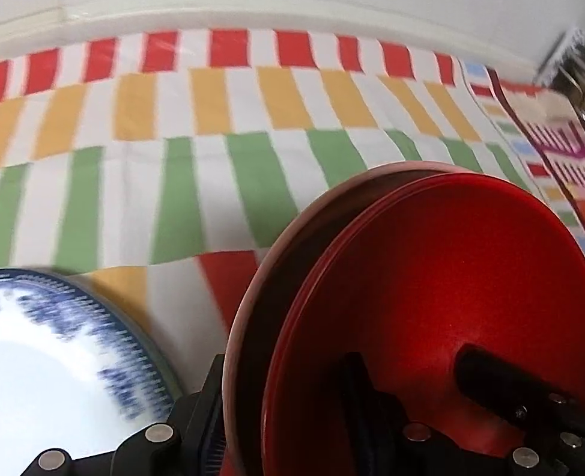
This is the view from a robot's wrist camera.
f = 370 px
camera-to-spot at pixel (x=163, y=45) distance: 317 millimetres
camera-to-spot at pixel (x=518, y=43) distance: 434 millimetres
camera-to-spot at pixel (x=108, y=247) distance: 200 millimetres
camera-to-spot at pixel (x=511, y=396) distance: 102 millimetres
